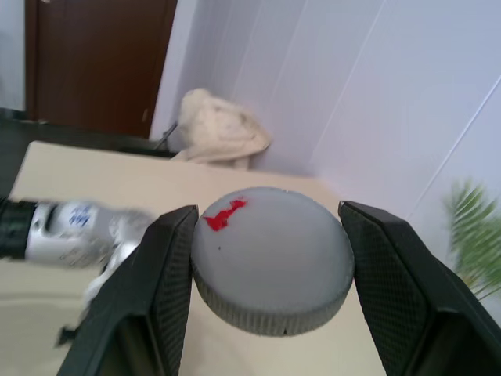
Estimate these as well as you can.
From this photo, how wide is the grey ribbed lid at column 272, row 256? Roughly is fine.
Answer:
45 mm
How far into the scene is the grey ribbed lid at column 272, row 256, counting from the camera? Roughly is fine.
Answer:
87 mm
